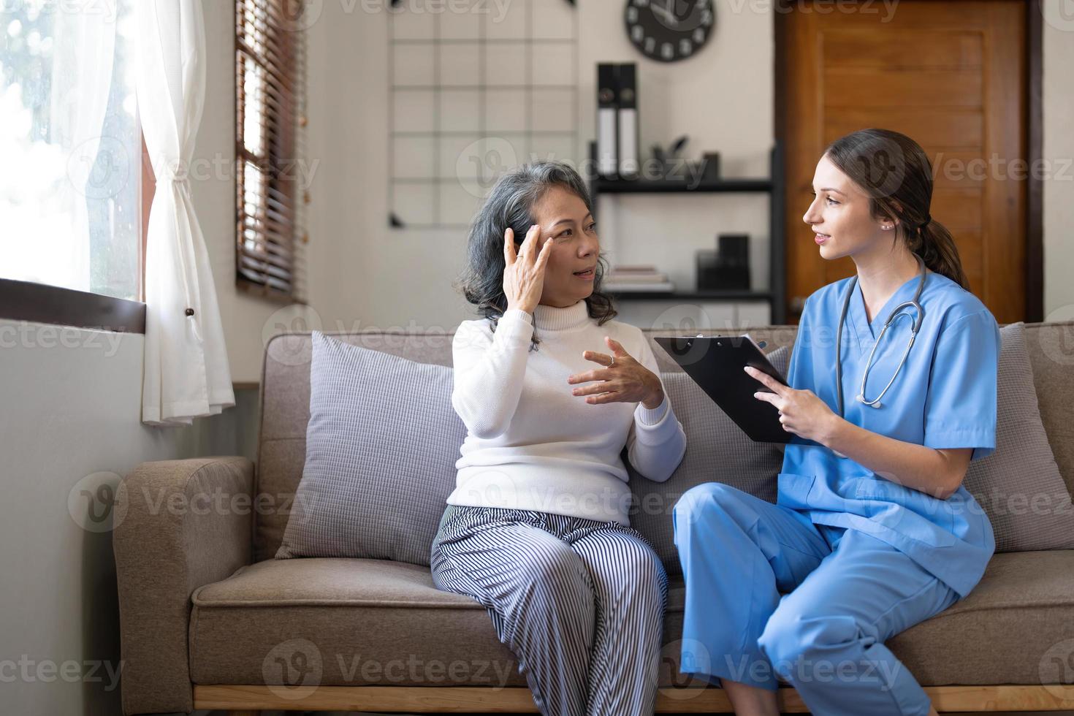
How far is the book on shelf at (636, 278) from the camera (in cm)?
363.1
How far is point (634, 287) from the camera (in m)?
3.623
